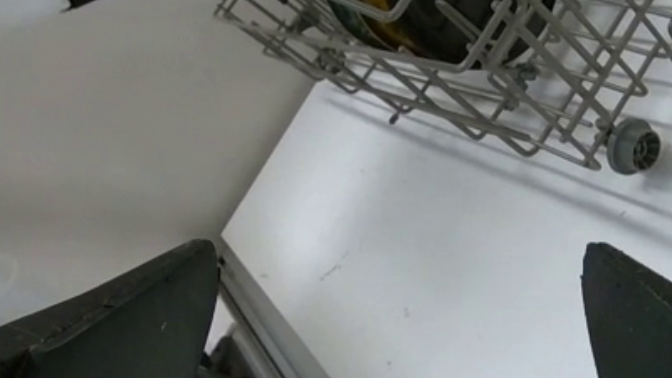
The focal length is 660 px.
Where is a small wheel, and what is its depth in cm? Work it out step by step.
Position in the image: (630, 150)
Endpoints: (633, 118), (633, 173)
Span in the image = 173 - 118 = 55 px
True span: about 3.3 cm
Depth = focal length * true span / span in the image = 660 * 3.3 / 55 = 39.6 cm
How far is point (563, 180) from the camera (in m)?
0.465
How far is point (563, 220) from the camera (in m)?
0.447
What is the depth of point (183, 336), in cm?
12.8
